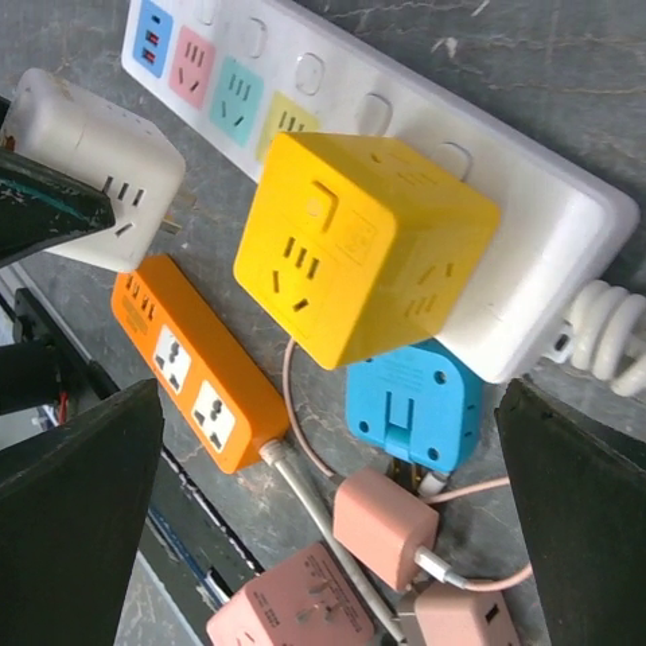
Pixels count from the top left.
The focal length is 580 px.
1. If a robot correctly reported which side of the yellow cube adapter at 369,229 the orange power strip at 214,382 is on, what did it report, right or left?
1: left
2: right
1: left
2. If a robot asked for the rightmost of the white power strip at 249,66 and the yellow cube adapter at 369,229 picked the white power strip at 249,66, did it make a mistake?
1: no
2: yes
2: yes
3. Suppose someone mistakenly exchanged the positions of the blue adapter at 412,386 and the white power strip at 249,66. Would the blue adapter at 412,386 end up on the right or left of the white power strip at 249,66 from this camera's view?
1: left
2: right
1: left
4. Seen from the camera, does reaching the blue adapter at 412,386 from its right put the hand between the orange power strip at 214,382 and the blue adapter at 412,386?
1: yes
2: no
2: no
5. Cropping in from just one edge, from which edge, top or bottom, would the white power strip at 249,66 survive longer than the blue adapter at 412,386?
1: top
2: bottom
2: bottom
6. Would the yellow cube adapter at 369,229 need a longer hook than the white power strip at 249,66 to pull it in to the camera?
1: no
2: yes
1: no
